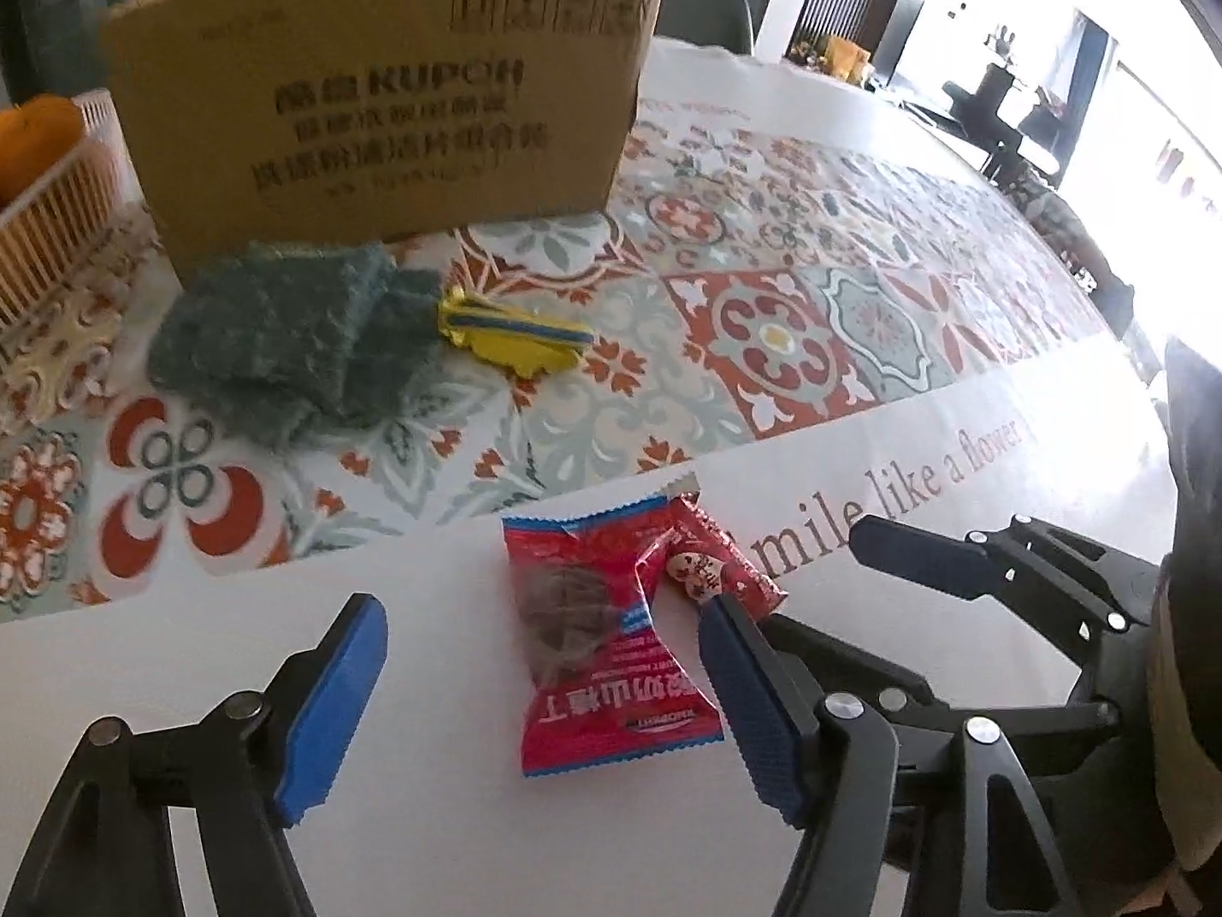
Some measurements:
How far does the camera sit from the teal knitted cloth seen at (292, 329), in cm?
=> 17.3 cm.
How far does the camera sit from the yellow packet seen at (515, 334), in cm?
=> 18.5 cm.
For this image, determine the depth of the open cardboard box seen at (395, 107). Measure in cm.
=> 17.3 cm.
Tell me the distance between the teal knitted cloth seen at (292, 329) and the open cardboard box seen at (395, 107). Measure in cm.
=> 10.2 cm.
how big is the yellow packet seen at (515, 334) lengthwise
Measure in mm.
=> 56 mm.
